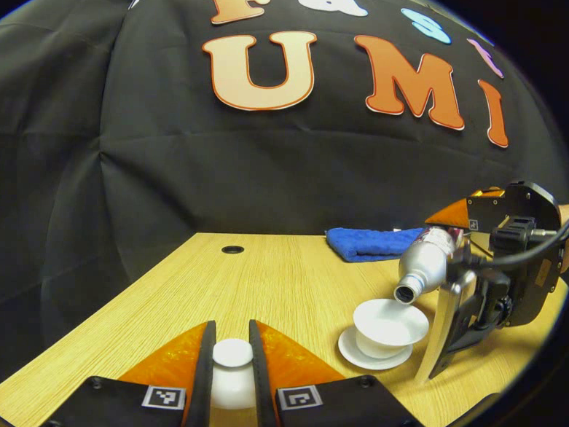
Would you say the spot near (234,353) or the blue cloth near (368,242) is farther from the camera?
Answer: the blue cloth
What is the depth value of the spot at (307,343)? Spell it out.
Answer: two hundred thirty-three millimetres
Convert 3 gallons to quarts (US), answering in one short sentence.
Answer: Three US gallons equal 12 quarts.
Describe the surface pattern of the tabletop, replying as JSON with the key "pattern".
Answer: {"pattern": "light wood grain"}
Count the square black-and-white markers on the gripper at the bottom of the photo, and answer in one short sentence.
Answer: There are two square markers on that gripper.
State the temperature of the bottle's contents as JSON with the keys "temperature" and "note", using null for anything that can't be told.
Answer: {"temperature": null, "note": "The temperature can't be told from a photo."}
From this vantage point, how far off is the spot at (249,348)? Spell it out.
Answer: one hundred five millimetres
